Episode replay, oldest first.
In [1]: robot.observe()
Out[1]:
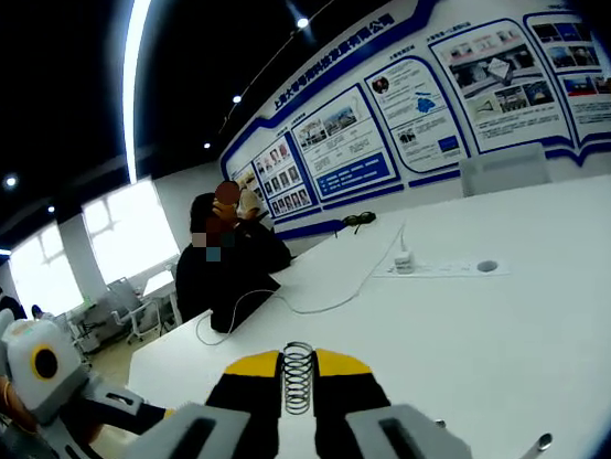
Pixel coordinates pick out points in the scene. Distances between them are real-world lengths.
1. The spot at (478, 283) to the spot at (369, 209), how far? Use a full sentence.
The segment joining the spot at (478, 283) and the spot at (369, 209) has a length of 240.1 cm.
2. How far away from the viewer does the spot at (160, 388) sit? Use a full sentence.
The range from the camera to the spot at (160, 388) is 29.7 cm.
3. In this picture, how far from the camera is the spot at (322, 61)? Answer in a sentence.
The distance from the camera to the spot at (322, 61) comes out to 212.8 cm.
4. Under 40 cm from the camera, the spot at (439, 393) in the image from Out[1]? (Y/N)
Y
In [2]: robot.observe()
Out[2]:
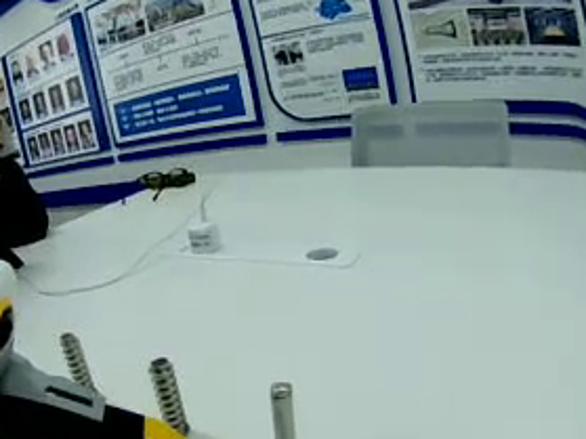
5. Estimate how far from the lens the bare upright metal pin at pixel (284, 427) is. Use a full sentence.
In camera coordinates, the bare upright metal pin at pixel (284, 427) has a depth of 21.5 cm.
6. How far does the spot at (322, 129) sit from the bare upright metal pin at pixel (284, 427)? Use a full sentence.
A string stretched from the bare upright metal pin at pixel (284, 427) to the spot at (322, 129) would measure 223.7 cm.
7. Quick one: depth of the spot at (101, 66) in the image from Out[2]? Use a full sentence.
The spot at (101, 66) in the image from Out[2] appears at a camera distance of 280.1 cm.
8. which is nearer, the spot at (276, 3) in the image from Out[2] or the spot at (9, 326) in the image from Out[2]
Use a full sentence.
Between the spot at (276, 3) in the image from Out[2] and the spot at (9, 326) in the image from Out[2], the one closer to the camera is the spot at (9, 326) in the image from Out[2].
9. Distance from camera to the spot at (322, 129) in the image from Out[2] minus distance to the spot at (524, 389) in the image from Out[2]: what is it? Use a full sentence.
The camera's distance to the spot at (322, 129) in the image from Out[2] is greater than its distance to the spot at (524, 389) in the image from Out[2] by 210.1 cm.
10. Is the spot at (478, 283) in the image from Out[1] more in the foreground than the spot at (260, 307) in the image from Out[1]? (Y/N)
Y
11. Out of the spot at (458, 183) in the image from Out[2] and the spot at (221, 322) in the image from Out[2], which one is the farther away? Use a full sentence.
Of the pair the spot at (458, 183) in the image from Out[2] and the spot at (221, 322) in the image from Out[2], the one farther out is the spot at (458, 183) in the image from Out[2].
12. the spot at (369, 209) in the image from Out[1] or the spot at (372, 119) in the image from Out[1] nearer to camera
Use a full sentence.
Of the spot at (369, 209) in the image from Out[1] and the spot at (372, 119) in the image from Out[1], the one in front from the camera's view is the spot at (372, 119) in the image from Out[1].
